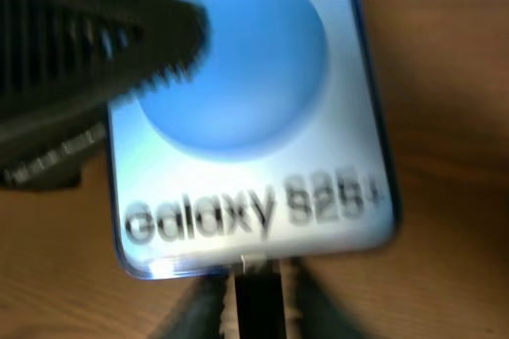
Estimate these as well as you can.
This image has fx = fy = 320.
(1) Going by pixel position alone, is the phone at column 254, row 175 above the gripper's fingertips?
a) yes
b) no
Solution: a
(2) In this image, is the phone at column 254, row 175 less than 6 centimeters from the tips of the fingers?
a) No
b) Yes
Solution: b
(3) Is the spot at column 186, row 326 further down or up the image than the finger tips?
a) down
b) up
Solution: a
